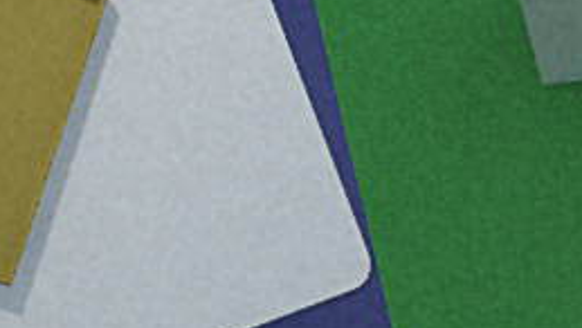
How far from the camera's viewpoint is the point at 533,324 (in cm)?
155.5

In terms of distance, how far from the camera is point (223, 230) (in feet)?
1.50

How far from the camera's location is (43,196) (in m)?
0.43

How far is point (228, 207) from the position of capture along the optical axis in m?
0.46

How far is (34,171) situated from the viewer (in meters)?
0.43

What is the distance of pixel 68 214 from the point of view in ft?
1.42

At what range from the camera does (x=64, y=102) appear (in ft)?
1.47

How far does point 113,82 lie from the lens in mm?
461

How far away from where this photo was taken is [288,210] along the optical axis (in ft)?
1.55
